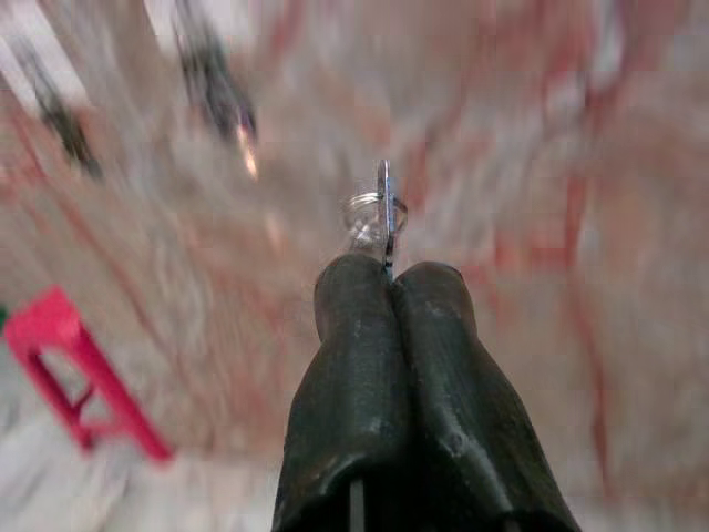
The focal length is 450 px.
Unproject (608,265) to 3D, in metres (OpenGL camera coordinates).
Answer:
(0.221, 0.003, -0.388)

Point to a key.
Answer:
(383, 211)

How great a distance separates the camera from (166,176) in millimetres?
482

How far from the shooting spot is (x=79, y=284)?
65.3cm

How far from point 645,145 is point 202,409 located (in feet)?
2.277

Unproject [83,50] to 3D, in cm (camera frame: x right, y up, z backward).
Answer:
(-26.1, 21.0, -42.7)

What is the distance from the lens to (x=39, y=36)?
43.4 cm

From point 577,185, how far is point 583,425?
28.7cm

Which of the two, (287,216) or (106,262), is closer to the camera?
(287,216)

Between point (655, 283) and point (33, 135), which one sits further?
point (33, 135)

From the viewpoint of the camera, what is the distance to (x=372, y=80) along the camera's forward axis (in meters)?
0.362

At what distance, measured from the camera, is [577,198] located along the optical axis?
1.198ft

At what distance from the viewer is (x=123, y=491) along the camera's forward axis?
108.4 centimetres

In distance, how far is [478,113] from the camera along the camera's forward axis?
35.2 centimetres

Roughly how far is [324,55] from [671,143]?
0.272 m

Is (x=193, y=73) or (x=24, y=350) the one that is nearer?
(x=193, y=73)

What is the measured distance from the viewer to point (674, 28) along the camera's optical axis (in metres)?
0.288

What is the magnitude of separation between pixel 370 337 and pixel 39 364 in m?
1.280
